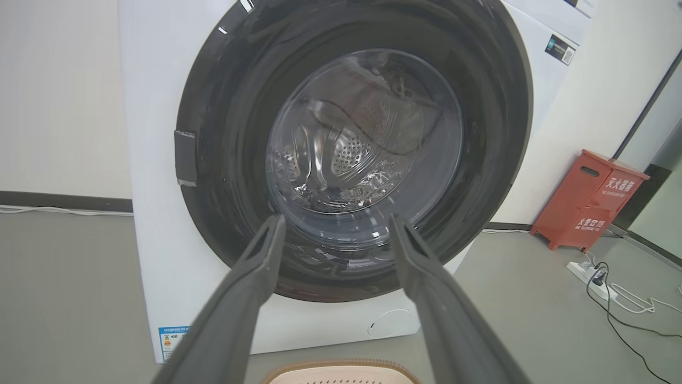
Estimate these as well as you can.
Report the depth difference of the red box at column 589, row 200 with respect to the spot at column 235, row 20. Roughly is fine. Say it as you would aloud. Don't guess: give "missing" if it isn't shown.
Eight hundred twenty-three millimetres
Please identify which of the spot at column 451, row 178 and the spot at column 136, row 301 is nearest the camera.
The spot at column 451, row 178
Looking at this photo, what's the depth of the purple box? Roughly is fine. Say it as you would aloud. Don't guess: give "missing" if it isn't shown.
missing
How far does the camera sit from the spot at column 490, row 51? Roughly is fine. Say it as you would aloud.
Three hundred nine millimetres
